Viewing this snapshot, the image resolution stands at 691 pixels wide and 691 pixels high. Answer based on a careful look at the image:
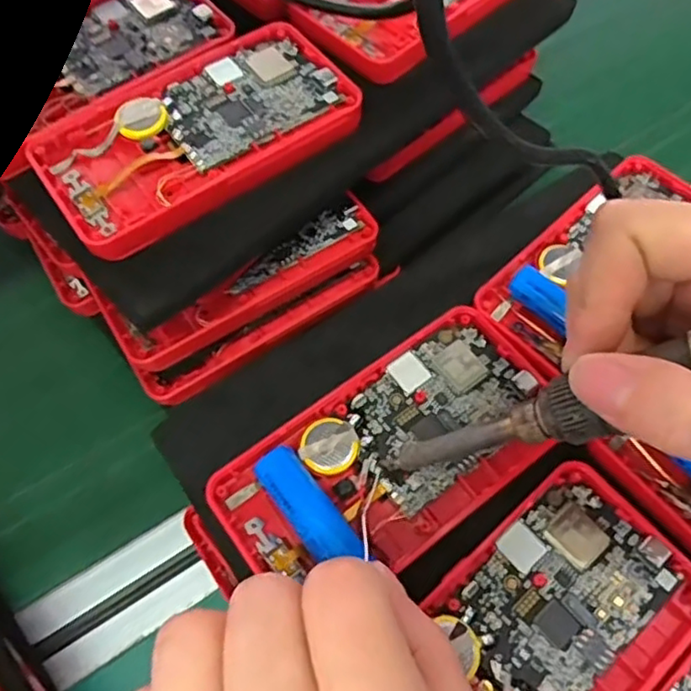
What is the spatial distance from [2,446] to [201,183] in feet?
0.60

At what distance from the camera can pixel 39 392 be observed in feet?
1.10

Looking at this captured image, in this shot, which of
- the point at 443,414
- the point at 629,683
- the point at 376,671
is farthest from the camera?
the point at 443,414

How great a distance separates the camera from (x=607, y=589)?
203 millimetres

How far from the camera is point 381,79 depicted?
26.7 cm

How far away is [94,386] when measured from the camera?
1.085ft

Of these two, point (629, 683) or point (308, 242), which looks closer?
point (629, 683)

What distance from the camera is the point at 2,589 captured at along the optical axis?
28.3cm

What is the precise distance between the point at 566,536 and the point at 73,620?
207mm

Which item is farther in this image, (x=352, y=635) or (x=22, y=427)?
(x=22, y=427)

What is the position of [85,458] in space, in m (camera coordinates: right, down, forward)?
(-0.127, 0.055, 0.314)

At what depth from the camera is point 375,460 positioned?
0.727ft

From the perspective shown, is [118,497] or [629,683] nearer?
[629,683]

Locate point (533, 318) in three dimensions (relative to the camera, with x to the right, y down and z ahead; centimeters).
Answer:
(7.3, -1.1, 24.9)

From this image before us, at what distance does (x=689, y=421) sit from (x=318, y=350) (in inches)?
5.44

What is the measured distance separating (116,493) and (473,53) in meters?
0.26

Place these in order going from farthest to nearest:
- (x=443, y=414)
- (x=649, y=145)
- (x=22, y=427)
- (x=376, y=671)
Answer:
(x=649, y=145), (x=22, y=427), (x=443, y=414), (x=376, y=671)

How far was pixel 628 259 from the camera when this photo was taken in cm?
16.1

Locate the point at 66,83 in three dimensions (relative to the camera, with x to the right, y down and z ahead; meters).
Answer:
(-0.113, -0.106, 0.260)

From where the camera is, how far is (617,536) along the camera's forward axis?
0.21 m

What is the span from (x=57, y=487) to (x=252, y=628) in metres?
0.21

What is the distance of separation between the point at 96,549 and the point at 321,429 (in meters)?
0.14

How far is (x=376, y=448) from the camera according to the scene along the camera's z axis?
0.734 ft
